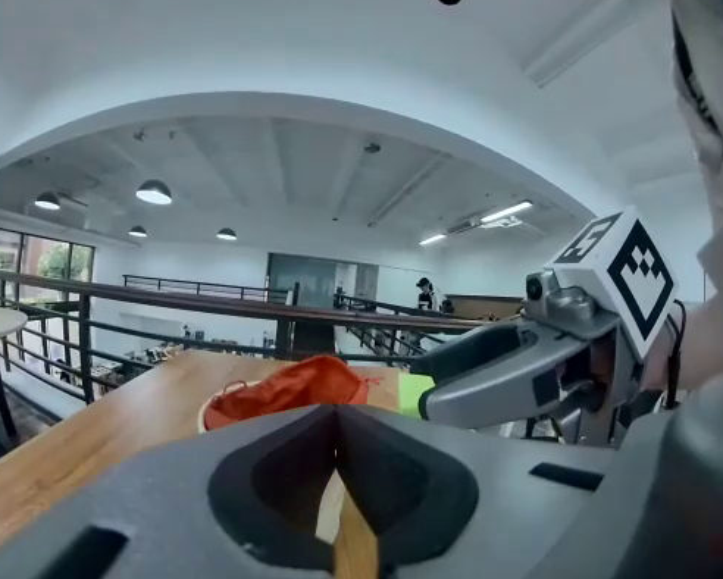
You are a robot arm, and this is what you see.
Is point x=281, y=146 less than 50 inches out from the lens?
No
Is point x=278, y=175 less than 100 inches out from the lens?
No
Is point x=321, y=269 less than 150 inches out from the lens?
No
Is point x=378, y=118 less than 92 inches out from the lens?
Yes
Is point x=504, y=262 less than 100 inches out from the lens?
No
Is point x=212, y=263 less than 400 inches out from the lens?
Yes
